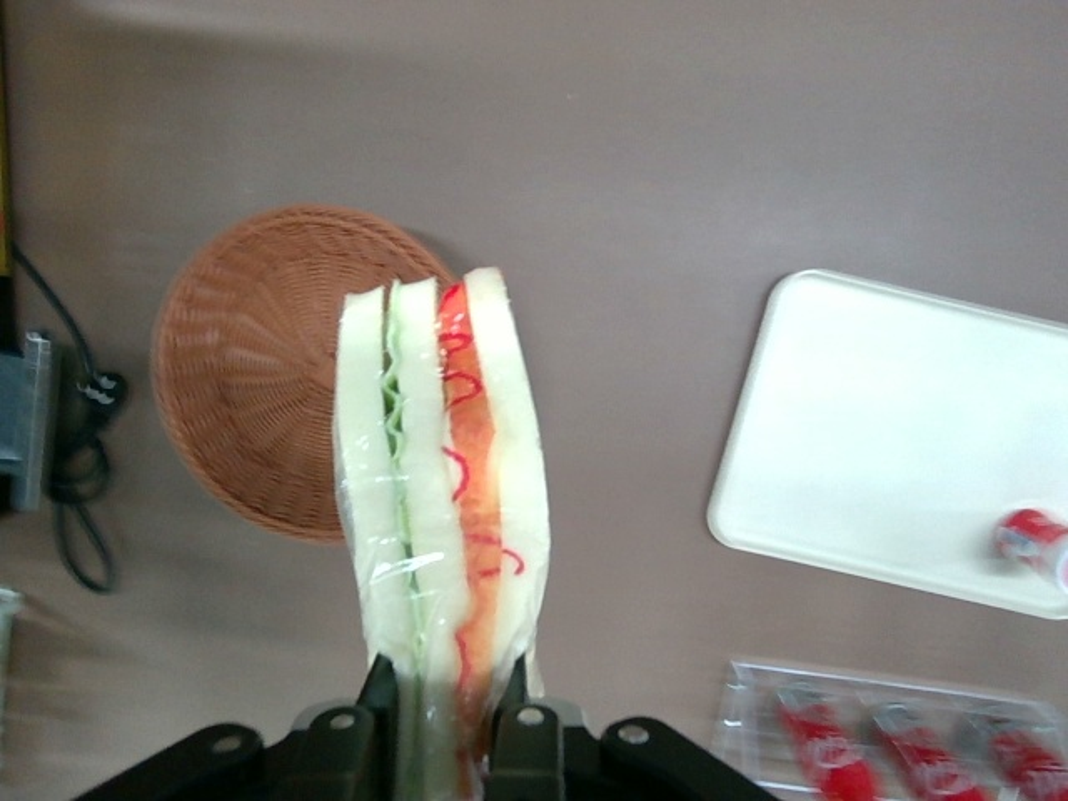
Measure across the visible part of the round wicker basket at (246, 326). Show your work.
Actual size ≈ 27.9 cm
Opposite edges: (218, 497), (346, 209)
Size in the image = √((346 - 218)² + (497 - 209)²) = 315 px
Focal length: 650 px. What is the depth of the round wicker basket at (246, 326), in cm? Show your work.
Depth = focal length × actual size / size in the image = 650 × 27.9 / 315 = 57.6 cm
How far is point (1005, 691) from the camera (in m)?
0.632
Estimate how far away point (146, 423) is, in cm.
62.3
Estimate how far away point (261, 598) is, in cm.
65.1
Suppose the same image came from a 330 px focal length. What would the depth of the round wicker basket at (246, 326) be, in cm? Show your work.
Depth = focal length × actual size / size in the image = 330 × 27.9 / 315 = 29.2 cm
